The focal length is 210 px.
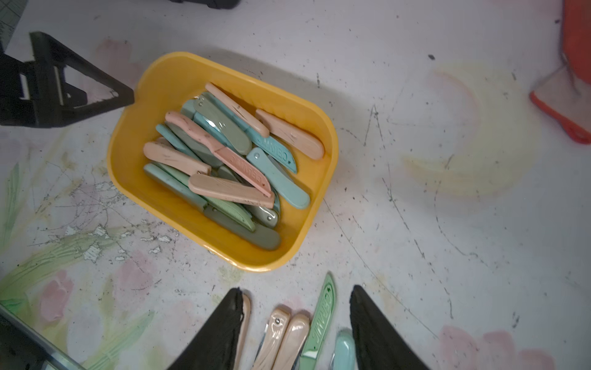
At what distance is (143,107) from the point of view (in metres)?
0.251

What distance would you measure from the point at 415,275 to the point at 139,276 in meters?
0.348

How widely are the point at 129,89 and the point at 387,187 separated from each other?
0.307 m

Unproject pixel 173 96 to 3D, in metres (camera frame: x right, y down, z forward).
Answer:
(-0.159, -0.105, 0.276)

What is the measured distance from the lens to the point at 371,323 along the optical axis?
71 millimetres

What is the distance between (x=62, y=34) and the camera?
14.30 inches

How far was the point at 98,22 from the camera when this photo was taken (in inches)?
13.85

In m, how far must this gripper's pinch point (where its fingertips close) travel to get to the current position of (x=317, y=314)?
0.167

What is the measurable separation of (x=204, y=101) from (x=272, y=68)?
101 mm

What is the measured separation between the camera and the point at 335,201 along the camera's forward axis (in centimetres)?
25.1

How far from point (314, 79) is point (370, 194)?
0.156 metres

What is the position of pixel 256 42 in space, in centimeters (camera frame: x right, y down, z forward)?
(-5.2, -18.6, 29.6)

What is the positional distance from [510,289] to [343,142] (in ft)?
0.729

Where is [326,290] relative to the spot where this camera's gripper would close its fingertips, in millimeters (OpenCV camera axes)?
(38, 65, 140)

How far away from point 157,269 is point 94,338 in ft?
0.405

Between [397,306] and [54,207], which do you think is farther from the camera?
[54,207]

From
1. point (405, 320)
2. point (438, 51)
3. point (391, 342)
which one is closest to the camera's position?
point (391, 342)

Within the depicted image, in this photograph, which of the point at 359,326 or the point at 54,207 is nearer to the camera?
the point at 359,326

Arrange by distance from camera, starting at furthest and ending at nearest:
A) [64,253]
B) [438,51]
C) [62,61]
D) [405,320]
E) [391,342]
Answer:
[64,253] → [438,51] → [405,320] → [62,61] → [391,342]

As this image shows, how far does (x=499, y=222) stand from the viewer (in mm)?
220

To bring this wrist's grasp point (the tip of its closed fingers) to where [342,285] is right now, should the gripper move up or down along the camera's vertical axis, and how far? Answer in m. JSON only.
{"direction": "down", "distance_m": 0.060}

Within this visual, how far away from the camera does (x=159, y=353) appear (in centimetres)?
26.3

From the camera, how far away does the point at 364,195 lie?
0.808 ft

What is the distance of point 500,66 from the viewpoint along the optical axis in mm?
240

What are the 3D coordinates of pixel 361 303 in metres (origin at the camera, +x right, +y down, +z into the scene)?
(0.027, 0.045, 0.082)

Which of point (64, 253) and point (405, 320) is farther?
point (64, 253)

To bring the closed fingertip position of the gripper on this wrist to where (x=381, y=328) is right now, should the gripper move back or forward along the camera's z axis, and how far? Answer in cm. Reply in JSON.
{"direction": "back", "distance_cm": 2.6}
